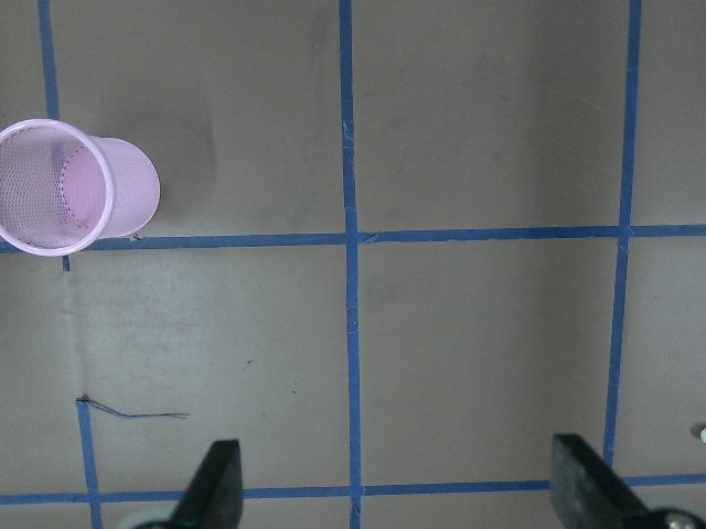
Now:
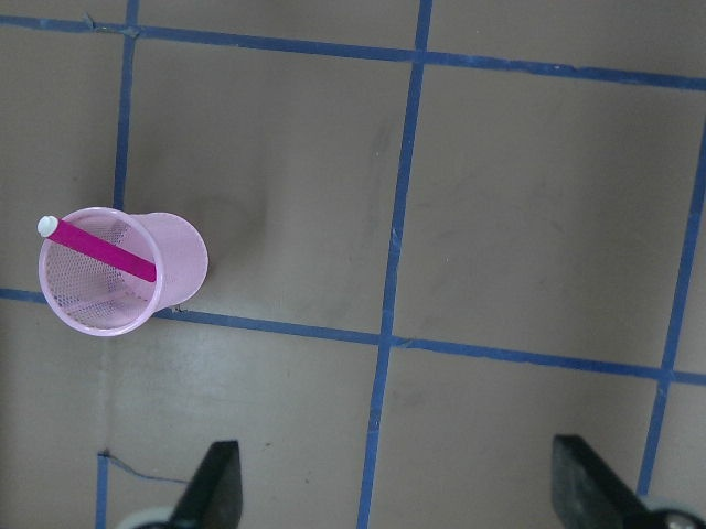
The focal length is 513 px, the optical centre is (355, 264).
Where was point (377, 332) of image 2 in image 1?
[343, 230]
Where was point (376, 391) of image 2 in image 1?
[350, 291]
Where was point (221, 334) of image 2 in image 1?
[184, 257]
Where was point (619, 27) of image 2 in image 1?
out of view
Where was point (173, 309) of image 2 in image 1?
[131, 237]
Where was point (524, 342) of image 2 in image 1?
[487, 219]
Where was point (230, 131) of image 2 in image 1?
[161, 42]
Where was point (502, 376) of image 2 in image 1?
[470, 256]
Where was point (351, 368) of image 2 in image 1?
[321, 271]
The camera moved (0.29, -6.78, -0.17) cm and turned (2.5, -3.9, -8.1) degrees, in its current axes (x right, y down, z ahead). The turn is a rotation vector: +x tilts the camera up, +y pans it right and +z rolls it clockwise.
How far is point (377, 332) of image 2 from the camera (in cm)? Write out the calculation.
Match in image 1: (343, 230)
Lens distortion: small
Without the rotation = (343, 230) rotated by (-2.5, 3.9, 8.1) degrees = (381, 253)
Shift in y = 253 - 332 = -79 px
Pixels from centre = 253 - 264 = -11 px
Depth = (focal length · move down - pixels from centre · move ahead) / shift = (513 · (-6.78) - (-11) · (-0.17)) / (-79) = (-3478.14 - 1.87) / (-79) = -3480.01 / (-79) = 44.1 cm
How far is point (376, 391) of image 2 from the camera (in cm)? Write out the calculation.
Match in image 1: (350, 291)
Lens distortion: small
Without the rotation = (350, 291) rotated by (-2.5, 3.9, 8.1) degrees = (380, 315)
Shift in y = 315 - 391 = -76 px
Pixels from centre = 315 - 264 = 51 px
Depth = (focal length · move down - pixels from centre · move ahead) / shift = (513 · (-6.78) - 51 · (-0.17)) / (-76) = (-3478.14 - (-8.67)) / (-76) = -3469.47 / (-76) = 45.7 cm
